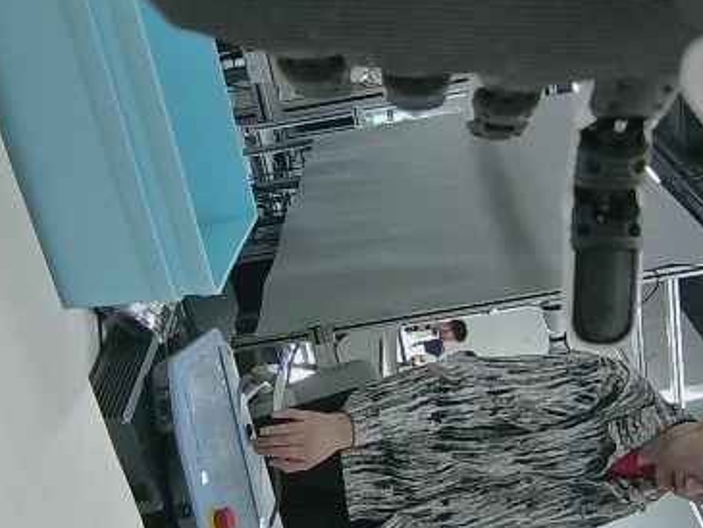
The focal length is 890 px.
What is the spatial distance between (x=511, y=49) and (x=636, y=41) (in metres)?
0.012

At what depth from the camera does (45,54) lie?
0.642 meters

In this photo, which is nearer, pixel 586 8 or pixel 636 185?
pixel 586 8

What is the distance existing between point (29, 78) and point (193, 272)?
7.06 inches

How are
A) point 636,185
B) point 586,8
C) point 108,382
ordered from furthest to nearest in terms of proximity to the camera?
1. point 108,382
2. point 636,185
3. point 586,8

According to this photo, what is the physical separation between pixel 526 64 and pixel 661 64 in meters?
0.013

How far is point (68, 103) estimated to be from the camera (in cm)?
65.3

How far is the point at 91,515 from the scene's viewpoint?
2.279 feet

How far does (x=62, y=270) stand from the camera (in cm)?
70.6

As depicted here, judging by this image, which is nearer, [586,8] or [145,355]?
[586,8]

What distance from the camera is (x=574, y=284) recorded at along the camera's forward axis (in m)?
0.206

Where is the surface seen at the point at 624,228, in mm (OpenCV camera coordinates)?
(62, -8, 198)

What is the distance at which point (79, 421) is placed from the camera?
0.705 metres

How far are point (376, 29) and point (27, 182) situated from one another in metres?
0.639

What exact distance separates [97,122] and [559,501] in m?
1.518

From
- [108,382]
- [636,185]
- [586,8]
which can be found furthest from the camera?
[108,382]

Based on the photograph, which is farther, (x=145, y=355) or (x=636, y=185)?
(x=145, y=355)

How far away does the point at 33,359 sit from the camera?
0.651 metres

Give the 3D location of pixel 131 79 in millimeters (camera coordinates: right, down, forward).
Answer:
(-154, -129, 645)

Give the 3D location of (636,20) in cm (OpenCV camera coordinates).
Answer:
(2.7, -2.3, 8.2)

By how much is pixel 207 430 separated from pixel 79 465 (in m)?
0.281

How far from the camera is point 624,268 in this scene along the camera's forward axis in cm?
20.2

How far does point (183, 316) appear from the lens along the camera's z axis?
1.068 metres
